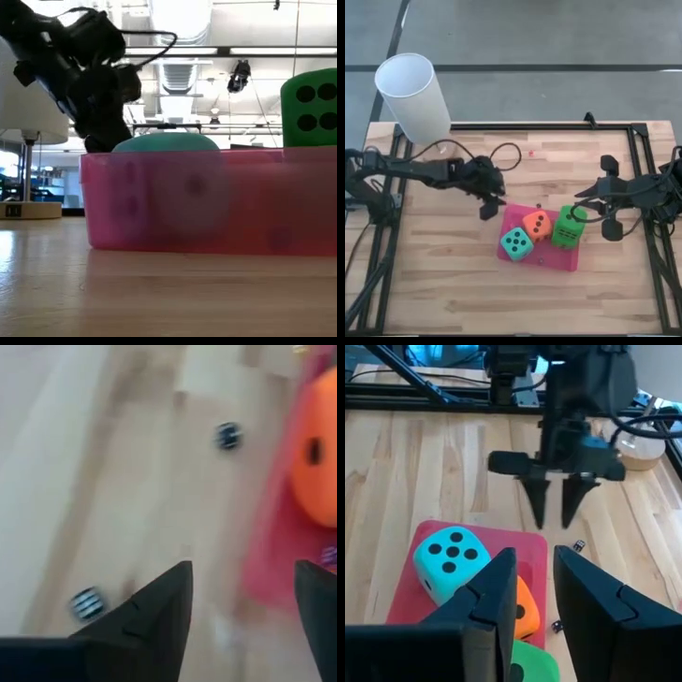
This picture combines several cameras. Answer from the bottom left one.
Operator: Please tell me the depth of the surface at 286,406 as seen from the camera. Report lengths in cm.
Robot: The depth is 24.3 centimeters.
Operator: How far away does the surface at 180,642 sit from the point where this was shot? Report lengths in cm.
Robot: Around 8.4 centimeters.
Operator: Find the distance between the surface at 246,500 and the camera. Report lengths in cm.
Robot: 20.9 centimeters, roughly.
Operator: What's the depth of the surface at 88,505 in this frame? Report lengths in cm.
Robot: It's about 20.1 centimeters away.
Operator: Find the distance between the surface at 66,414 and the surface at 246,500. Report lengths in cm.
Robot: Roughly 13.5 centimeters.
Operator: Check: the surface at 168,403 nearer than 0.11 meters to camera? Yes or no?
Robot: No.
